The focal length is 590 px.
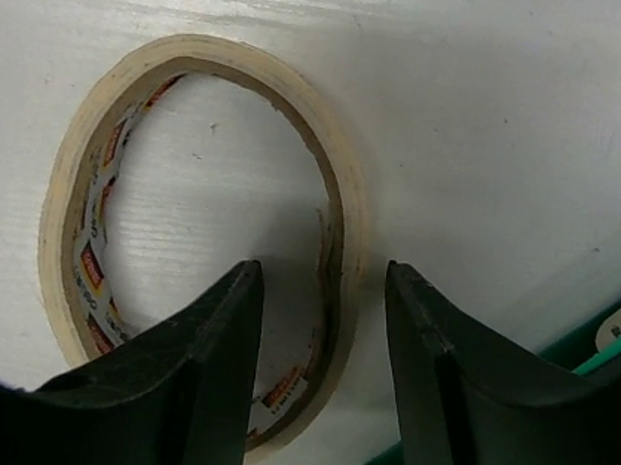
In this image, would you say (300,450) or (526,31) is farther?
(300,450)

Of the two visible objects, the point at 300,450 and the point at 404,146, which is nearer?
the point at 404,146

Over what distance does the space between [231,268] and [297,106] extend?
0.045 meters

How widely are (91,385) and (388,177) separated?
0.092m

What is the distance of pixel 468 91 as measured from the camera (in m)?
0.140

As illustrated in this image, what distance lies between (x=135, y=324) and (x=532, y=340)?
0.106 metres

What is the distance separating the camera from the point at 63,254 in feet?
0.445

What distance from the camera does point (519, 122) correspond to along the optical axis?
0.466ft

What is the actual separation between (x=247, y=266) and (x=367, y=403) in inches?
2.10

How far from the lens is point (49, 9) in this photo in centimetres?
13.4

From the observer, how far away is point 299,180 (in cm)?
14.6

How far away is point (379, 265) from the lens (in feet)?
0.499

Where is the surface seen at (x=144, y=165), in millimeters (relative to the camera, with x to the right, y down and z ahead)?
(-41, -17, 144)

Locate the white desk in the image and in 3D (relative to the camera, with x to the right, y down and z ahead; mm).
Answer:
(520,63), at (51, -41, 138)

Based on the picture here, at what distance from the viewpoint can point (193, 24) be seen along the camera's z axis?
13.5 centimetres

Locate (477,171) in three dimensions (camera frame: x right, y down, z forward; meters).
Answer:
(0.042, -0.015, 0.145)

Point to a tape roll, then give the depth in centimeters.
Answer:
(89, 167), 13.5 centimeters

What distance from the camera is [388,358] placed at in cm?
16.0
